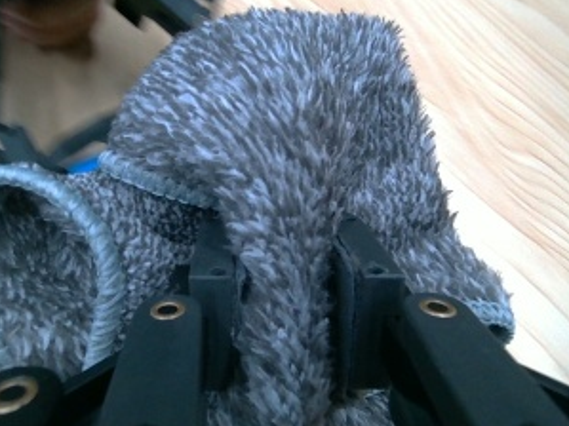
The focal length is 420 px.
Seen from the camera, the spot at (149,335) lies at a depth of 0.060 metres.
The spot at (177,116) lies at roughly 0.086 metres from the camera.
Between the spot at (543,42) and the spot at (61,111), the lens is nearest to the spot at (61,111).
